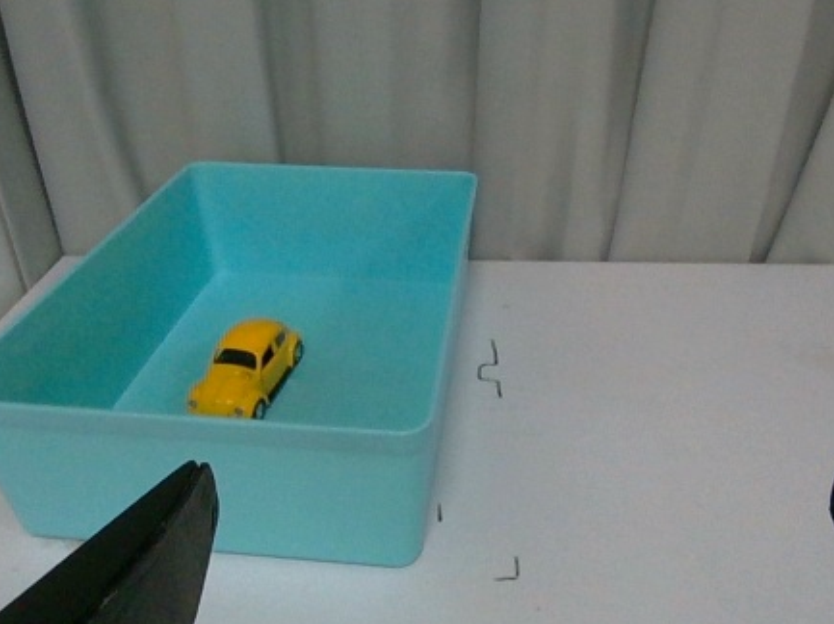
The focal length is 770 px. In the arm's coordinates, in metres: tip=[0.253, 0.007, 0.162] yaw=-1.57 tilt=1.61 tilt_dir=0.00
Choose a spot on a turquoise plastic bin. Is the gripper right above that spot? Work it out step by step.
Turquoise plastic bin: pixel (409, 470)
Going straight down, the gripper lands: below the image
Offset right in the image ≈ -0.021 m
Offset up in the image ≈ 0.203 m
Image right, in the arm's axes = (cos(yaw), sin(yaw)) = (cos(-1.57), sin(-1.57)) = (0.001, -1.000)
Image up, in the arm's axes = (-sin(yaw), cos(yaw)) = (1.000, 0.001)
Move = offset right * image right + offset up * image up = -0.021 * (0.001, -1.000) + 0.203 * (1.000, 0.001) = (0.203, 0.021) m
New position = tip + move = (0.253, 0.007) + (0.203, 0.021) = (0.456, 0.028) m
Length of the move = sqrt(0.203^2 + 0.021^2) = 0.204 m
Lined up (within 0.02 m)? 0.204 >= 0.02, so no
